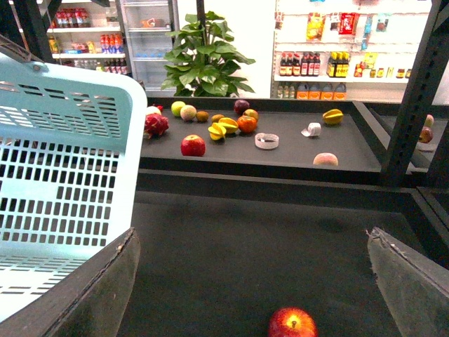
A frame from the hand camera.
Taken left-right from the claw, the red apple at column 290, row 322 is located 99 millimeters to the right.
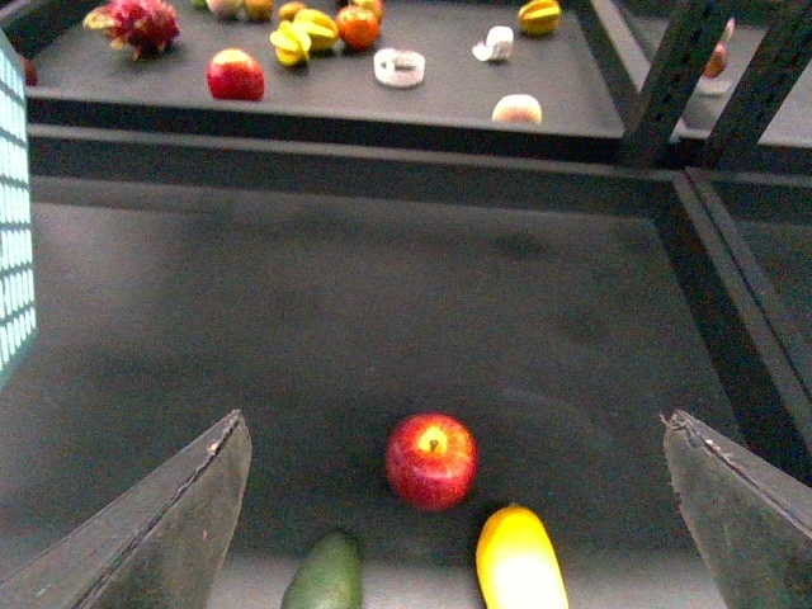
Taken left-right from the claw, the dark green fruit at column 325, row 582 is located 66 millimeters to the left.
